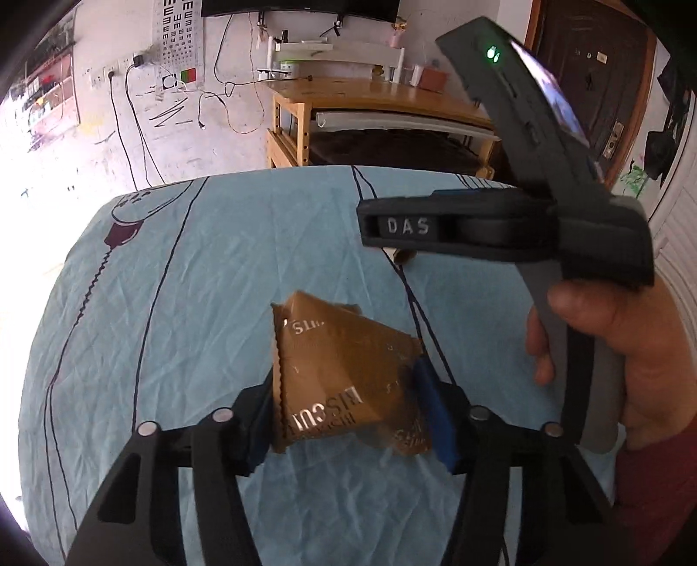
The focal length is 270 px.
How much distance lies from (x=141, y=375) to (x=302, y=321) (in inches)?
4.12

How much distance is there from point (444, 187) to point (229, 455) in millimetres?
308

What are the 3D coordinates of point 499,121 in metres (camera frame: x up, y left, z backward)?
(0.065, -0.055, -0.071)

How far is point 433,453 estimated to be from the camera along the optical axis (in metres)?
0.108

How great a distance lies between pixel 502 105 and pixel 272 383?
0.442 feet

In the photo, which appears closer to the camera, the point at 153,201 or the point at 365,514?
the point at 365,514

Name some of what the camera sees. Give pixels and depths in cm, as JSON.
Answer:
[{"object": "wooden desk", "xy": [384, 98], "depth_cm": 73.5}, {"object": "brown biscuit wrapper", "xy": [344, 370], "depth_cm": 8.9}, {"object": "light blue tablecloth", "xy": [209, 270], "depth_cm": 16.2}]

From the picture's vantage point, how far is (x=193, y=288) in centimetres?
15.2

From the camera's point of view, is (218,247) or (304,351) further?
(218,247)

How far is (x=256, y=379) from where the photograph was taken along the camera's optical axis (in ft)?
0.403

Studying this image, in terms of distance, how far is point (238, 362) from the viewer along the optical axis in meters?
0.127

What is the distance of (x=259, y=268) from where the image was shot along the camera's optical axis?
16.8 cm

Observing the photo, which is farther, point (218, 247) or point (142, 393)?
point (218, 247)

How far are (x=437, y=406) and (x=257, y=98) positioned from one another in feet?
4.790

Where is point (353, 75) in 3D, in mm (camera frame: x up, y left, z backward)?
(1225, -21, -1097)

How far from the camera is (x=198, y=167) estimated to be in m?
1.157

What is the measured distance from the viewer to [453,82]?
128.8 cm

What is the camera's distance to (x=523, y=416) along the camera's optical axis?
122 mm
